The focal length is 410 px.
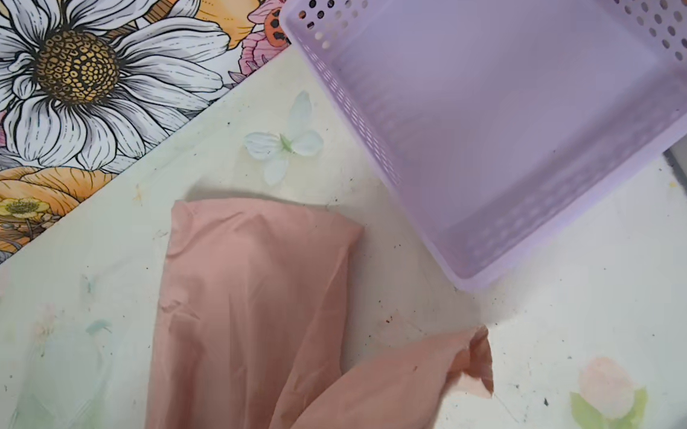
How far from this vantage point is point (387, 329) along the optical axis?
40.3cm

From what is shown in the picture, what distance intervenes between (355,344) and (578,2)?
38.1 centimetres

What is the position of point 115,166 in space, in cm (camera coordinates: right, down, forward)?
(-33.8, -6.3, 67.1)

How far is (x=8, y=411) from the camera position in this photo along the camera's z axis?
67.0cm

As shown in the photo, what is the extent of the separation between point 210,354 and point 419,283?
0.269 metres

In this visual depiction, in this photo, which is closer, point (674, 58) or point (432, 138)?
point (674, 58)

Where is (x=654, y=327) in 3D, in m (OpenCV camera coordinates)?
(0.253, 0.086, 0.295)

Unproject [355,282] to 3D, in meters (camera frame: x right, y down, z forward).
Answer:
(0.014, 0.071, 0.433)

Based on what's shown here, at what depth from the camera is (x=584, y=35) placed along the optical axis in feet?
1.228

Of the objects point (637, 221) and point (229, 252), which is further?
point (229, 252)

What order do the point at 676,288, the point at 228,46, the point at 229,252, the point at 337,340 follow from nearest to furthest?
the point at 676,288
the point at 337,340
the point at 229,252
the point at 228,46

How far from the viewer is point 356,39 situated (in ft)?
1.641

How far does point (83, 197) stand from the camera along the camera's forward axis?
0.706 metres

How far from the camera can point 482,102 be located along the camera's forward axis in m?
0.408

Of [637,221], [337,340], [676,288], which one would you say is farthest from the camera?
[337,340]

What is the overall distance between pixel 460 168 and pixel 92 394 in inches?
22.51

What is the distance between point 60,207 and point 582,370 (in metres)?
0.772

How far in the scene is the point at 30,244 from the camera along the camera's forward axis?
73.3 cm

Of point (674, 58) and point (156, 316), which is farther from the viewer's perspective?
point (156, 316)

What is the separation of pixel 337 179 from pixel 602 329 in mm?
303

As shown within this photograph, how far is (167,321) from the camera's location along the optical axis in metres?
0.521

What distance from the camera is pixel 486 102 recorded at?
0.406 meters

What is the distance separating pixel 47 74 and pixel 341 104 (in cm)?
34.7
